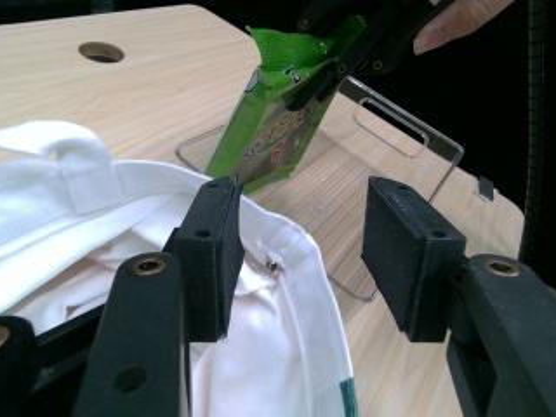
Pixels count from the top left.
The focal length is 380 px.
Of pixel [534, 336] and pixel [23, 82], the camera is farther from pixel [23, 82].
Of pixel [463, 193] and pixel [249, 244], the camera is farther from pixel [463, 193].
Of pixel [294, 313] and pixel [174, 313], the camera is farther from pixel [294, 313].
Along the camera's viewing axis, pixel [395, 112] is 16.0 in out.
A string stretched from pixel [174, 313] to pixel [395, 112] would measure 15.5 in.
